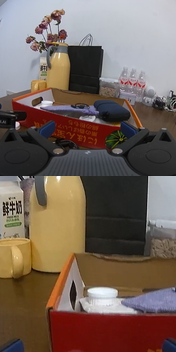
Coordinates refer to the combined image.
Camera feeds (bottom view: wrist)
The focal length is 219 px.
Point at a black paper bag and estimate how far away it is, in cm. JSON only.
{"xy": [116, 202], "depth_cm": 58.4}
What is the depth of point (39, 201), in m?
0.44
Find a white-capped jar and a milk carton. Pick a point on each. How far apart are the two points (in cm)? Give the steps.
White-capped jar: pixel (102, 296), depth ~ 28.6 cm
Milk carton: pixel (8, 209), depth ~ 54.0 cm
Difference in the image plane ~ 33.1 cm
Depth difference = 54.0 - 28.6 = 25.4 cm
Straight-line distance = sqrt(difference in the image plane**2 + depth difference**2) = sqrt(33.1**2 + 25.4**2) = 41.7 cm
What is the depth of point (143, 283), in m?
0.41
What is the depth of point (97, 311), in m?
0.26
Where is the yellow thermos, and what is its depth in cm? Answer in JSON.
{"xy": [57, 220], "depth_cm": 47.1}
